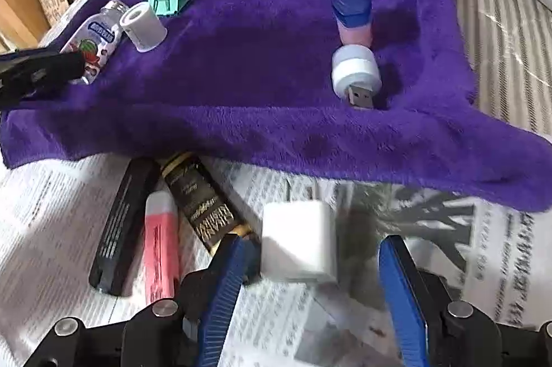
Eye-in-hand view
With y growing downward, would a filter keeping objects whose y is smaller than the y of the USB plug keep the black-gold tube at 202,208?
No
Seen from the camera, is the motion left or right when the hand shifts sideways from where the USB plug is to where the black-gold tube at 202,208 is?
Left
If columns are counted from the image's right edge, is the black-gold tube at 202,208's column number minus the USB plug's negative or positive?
Positive
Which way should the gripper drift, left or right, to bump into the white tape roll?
Left
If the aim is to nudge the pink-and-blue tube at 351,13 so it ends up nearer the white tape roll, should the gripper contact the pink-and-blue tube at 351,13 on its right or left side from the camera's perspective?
Right
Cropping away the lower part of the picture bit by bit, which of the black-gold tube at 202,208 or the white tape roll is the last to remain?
The white tape roll
